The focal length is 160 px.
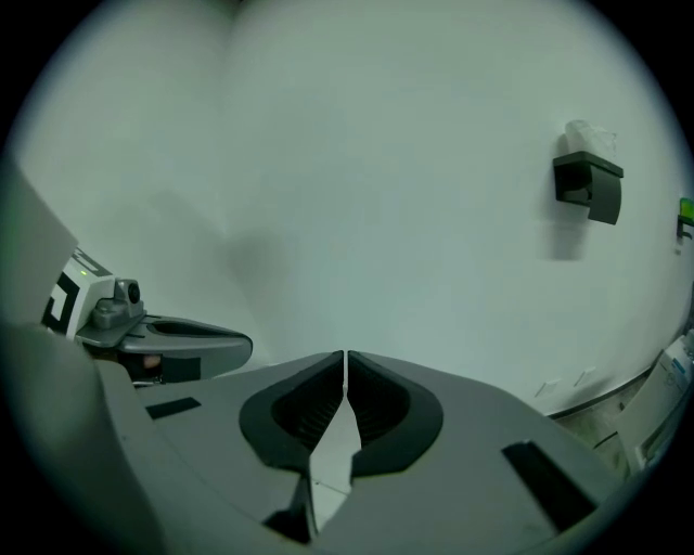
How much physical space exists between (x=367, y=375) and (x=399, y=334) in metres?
0.414

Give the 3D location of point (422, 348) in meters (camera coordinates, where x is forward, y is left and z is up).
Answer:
(0.442, -0.223, -0.223)

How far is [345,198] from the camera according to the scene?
14.96 inches

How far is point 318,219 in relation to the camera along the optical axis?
421mm

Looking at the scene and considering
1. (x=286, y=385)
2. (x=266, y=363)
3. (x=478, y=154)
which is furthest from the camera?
(x=266, y=363)

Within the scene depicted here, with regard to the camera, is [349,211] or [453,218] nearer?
[453,218]

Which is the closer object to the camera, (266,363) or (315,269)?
(315,269)

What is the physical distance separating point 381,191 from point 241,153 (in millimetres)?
506

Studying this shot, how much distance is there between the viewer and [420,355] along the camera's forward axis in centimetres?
45.1

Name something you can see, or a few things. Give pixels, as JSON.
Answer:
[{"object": "dark paper holder", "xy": [590, 185]}]

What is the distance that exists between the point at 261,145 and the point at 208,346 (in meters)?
0.571

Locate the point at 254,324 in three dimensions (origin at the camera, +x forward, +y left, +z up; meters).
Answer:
(0.687, 0.434, -0.236)

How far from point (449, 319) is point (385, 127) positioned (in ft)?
1.625

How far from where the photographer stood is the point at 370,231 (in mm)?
387

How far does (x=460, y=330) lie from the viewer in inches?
15.12

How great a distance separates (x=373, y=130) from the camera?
0.302 m

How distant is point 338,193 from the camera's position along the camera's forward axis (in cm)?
38.1

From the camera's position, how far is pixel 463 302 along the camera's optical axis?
36.0 cm
